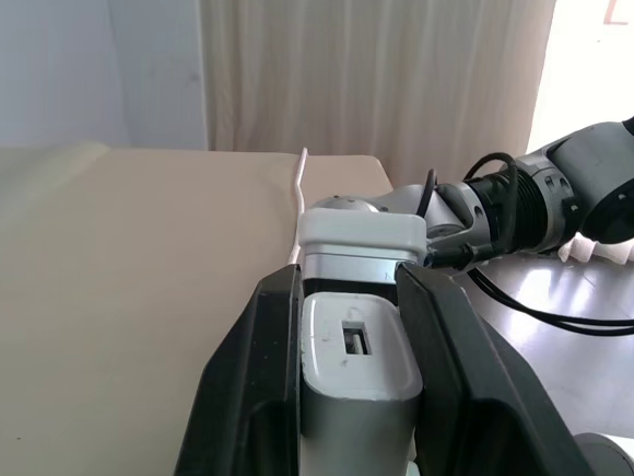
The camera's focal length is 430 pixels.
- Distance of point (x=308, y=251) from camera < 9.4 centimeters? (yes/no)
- No
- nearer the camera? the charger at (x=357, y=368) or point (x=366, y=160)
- That would be the charger at (x=357, y=368).
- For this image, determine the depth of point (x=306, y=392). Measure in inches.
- 2.9 inches.
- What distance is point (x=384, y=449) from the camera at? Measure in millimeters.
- Around 75 millimeters.
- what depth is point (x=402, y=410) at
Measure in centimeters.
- Around 7.2 centimeters.
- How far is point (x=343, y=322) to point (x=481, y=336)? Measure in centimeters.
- Somewhere around 2.9 centimeters.
